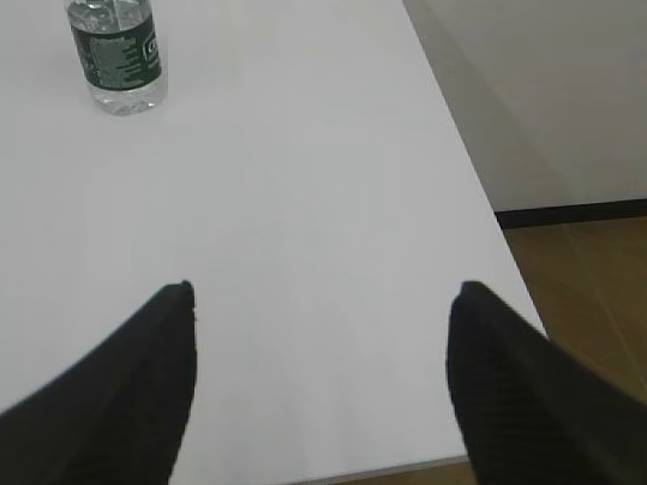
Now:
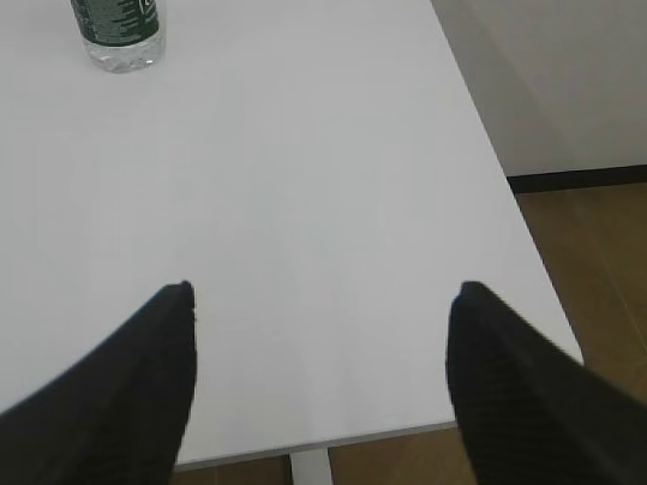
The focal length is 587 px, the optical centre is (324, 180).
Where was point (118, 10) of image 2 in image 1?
[122, 57]
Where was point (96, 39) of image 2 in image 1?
[100, 83]
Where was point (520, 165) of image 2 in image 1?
[511, 200]
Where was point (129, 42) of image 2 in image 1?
[131, 87]
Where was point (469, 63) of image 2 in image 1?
[461, 101]
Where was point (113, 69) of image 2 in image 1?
[116, 111]
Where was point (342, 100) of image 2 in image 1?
[337, 140]
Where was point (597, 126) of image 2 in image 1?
[588, 162]
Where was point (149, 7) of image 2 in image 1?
[152, 54]
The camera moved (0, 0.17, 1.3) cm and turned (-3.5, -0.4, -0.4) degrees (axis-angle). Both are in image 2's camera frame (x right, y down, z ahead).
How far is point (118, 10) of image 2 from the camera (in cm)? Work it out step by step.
Match in image 1: (122, 57)
Lens distortion: small
Corrected for the turn = (122, 57) rotated by (3.5, 0.4, 0.4) degrees = (125, 18)
Shift in y = 18 - 10 = 8 px, too small to triangulate
Depth ~ 41.9 cm
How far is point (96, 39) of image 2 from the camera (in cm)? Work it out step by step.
Match in image 1: (100, 83)
Lens distortion: small
Corrected for the turn = (100, 83) rotated by (3.5, 0.4, 0.4) degrees = (103, 44)
Shift in x = 103 - 96 = 7 px, too small to triangulate
Depth ~ 44.0 cm
